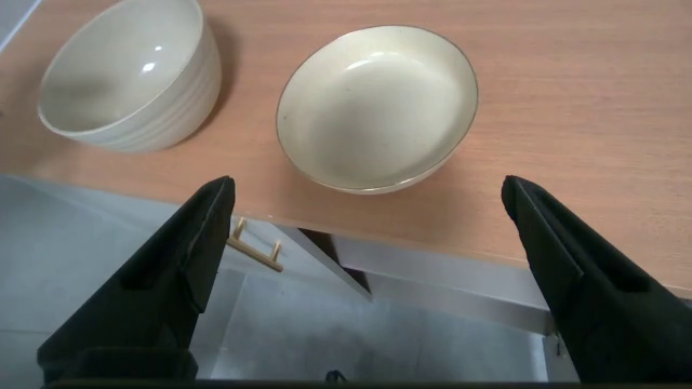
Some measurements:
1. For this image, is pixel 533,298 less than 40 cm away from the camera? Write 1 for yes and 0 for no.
0
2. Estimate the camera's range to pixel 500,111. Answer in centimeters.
27.4 cm or so.
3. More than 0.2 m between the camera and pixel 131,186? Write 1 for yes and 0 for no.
1
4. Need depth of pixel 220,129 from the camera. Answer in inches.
Pixel 220,129 sits about 13.3 in away.
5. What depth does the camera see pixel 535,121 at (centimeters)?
Depth: 26.2 cm.
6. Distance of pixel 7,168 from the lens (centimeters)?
Pixel 7,168 sits about 38.8 cm away.
